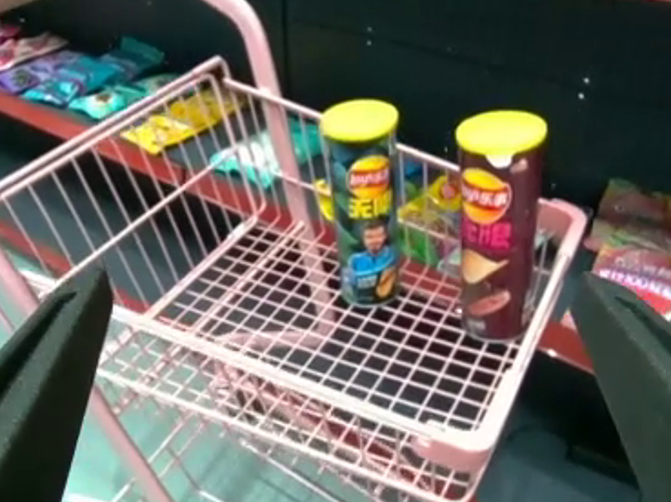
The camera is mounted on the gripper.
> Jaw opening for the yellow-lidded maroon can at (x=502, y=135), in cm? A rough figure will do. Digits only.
6
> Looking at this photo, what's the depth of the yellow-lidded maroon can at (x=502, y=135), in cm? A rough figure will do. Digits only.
46
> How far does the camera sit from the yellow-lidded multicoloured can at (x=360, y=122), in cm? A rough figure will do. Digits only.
53
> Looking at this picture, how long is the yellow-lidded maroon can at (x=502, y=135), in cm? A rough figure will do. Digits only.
21
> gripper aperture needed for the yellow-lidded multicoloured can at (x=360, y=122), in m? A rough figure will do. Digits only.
0.06
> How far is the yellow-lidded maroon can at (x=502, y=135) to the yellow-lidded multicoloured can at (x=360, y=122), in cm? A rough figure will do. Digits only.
13
